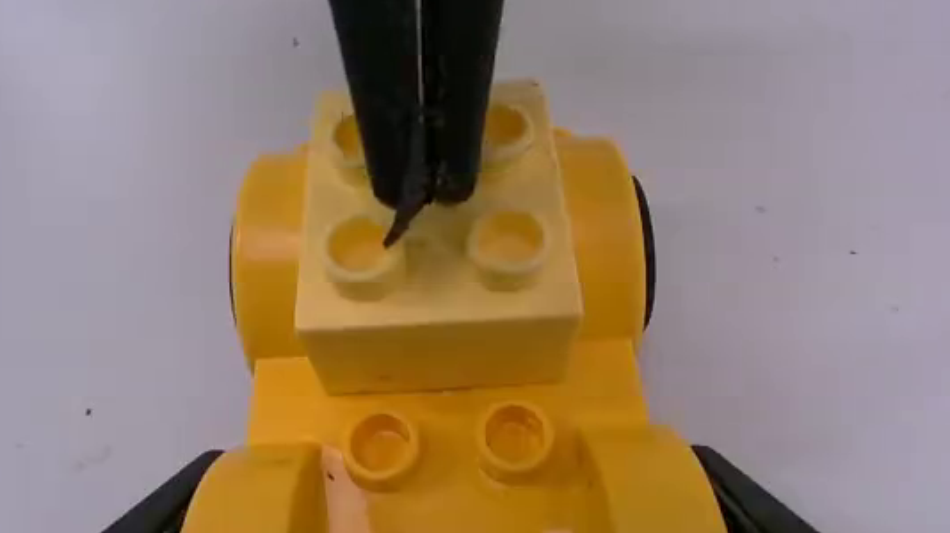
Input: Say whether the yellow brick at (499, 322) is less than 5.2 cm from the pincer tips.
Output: yes
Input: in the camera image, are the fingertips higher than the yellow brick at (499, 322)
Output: no
